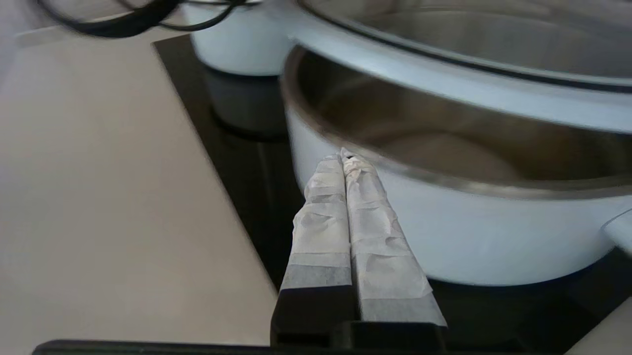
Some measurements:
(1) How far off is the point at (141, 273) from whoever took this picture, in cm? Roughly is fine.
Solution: Close to 26 centimetres.
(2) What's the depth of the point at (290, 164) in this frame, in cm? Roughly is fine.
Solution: 36 centimetres.
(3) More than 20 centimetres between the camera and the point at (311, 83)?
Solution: yes
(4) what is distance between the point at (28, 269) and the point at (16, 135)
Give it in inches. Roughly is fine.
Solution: Close to 11 inches.
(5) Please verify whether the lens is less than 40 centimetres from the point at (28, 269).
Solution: yes
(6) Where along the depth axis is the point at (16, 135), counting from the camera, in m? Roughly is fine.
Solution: The point at (16, 135) sits about 0.44 metres away.
